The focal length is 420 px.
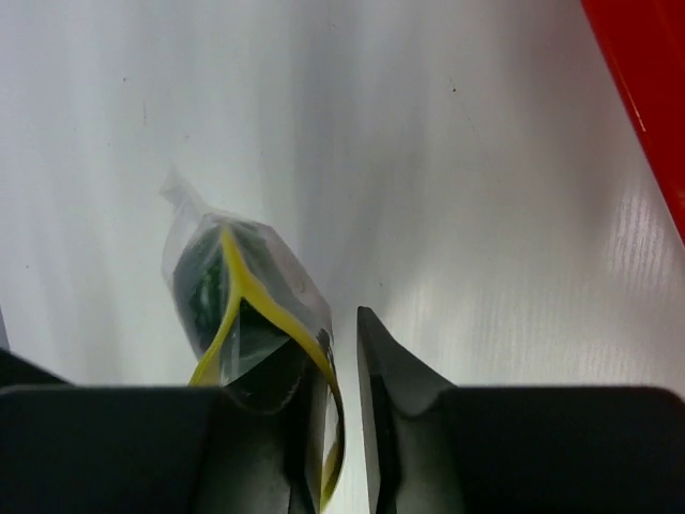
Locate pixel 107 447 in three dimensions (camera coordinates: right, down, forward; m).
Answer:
(-0.018, 0.014, 0.031)

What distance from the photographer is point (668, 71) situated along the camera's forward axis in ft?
0.314

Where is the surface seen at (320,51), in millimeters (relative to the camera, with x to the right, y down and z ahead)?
(-14, -112, 223)

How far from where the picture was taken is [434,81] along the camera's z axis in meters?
0.197

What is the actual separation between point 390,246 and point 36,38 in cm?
36.0

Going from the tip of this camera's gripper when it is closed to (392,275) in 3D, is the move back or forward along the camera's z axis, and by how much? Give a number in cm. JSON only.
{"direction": "forward", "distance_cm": 8.2}

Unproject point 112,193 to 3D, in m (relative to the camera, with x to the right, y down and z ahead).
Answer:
(-0.194, -0.057, 0.345)

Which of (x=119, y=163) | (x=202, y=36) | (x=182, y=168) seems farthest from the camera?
(x=119, y=163)

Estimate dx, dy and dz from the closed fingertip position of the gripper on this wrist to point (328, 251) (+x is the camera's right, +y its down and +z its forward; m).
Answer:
(-0.009, -0.026, 0.099)

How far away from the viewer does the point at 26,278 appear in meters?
0.464

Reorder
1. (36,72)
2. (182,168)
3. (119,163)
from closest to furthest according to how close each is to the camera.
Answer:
(182,168), (119,163), (36,72)

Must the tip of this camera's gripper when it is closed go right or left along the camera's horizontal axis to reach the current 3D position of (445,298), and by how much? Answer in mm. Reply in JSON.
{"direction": "right", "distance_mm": 53}

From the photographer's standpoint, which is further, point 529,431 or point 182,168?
point 182,168

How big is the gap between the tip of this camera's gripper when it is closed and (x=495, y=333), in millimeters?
98

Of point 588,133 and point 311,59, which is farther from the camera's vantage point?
point 311,59

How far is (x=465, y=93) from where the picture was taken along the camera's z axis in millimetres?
191

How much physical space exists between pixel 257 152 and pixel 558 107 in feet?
0.549

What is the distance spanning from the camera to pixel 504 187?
19.1 cm

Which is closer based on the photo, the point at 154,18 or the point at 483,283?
the point at 483,283

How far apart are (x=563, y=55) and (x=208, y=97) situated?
0.206m

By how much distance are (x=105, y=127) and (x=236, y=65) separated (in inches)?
5.84

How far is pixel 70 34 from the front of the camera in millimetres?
328

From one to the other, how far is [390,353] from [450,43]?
156mm

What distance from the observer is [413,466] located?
52 millimetres

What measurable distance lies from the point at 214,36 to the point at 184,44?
0.090 feet

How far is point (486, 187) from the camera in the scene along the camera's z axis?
0.642 feet

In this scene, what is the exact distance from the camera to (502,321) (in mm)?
206
